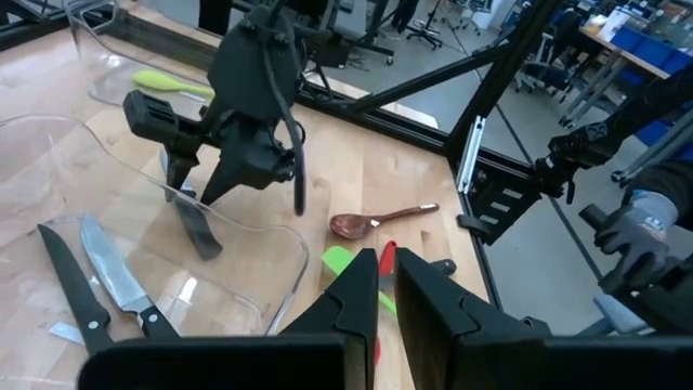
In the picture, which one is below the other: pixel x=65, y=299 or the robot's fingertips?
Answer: Pixel x=65, y=299 appears below the robot's fingertips in the picture.
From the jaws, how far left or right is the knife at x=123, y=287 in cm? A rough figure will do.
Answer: Close to 20 cm left.
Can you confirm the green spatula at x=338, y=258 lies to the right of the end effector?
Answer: no
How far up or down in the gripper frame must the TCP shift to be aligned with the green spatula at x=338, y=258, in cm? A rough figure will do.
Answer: Move the gripper 13 cm down.
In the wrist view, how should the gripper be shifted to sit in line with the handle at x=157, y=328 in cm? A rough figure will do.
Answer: About 16 cm left and 13 cm down.
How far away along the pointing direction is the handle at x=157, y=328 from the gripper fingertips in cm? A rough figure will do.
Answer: 12 cm or so.
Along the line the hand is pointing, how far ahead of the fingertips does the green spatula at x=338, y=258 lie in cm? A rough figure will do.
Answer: I'd say 24 cm.
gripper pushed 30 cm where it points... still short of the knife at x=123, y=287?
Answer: no
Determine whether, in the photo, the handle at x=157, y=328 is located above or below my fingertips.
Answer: The handle at x=157, y=328 appears below the fingertips in the photo.
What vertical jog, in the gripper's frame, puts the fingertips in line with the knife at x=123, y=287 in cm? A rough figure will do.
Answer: You need 11 cm down.
